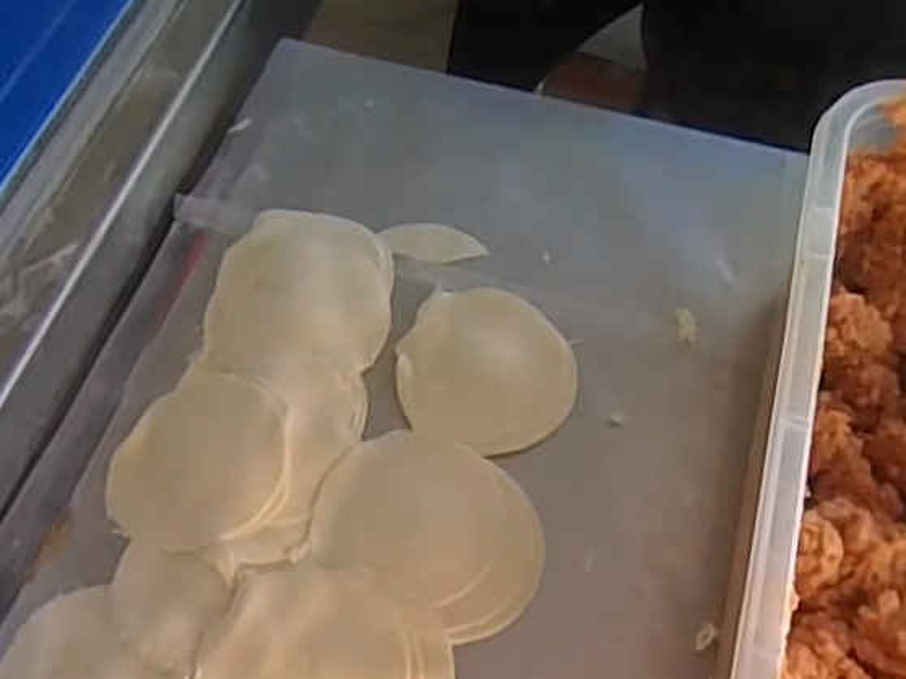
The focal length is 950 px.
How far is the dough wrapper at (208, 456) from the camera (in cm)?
44.7
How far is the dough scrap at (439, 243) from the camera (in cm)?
53.2
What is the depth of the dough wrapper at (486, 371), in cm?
48.7
